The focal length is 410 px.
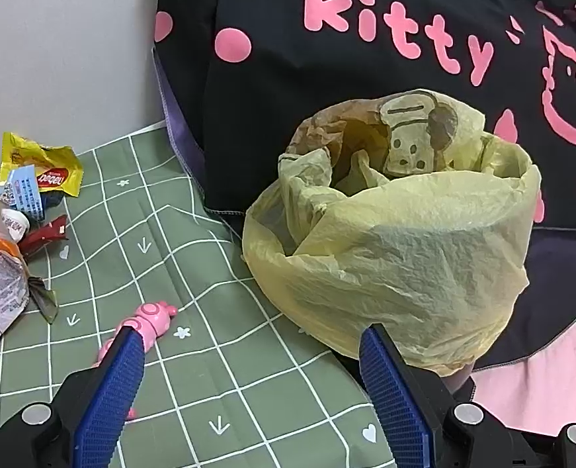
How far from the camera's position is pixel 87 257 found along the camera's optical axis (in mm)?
378

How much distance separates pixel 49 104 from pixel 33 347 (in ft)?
0.93

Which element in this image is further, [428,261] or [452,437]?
[428,261]

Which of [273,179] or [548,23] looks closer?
[273,179]

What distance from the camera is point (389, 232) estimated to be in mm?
238

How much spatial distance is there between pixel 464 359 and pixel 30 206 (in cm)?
43.7

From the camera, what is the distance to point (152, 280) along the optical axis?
0.35m

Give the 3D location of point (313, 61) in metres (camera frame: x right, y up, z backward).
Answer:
(0.028, 0.172, -0.385)

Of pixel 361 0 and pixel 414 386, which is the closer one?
pixel 414 386

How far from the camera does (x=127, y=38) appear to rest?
411 mm

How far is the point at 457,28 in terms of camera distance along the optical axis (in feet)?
1.45

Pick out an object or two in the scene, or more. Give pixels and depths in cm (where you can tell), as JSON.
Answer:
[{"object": "yellow plastic bag", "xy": [395, 263], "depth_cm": 23.7}, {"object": "pink caterpillar toy", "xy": [145, 326]}, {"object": "yellow wrapper", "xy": [39, 169], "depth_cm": 40.1}]

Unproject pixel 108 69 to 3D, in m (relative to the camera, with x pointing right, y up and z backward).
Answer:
(-0.208, 0.194, -0.418)

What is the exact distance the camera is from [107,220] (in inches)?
15.08

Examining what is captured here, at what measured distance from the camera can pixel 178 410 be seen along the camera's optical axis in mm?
257

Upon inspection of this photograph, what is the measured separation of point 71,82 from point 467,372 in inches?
20.74

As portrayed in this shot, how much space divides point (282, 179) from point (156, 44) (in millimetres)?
243

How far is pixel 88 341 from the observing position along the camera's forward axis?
30.5cm
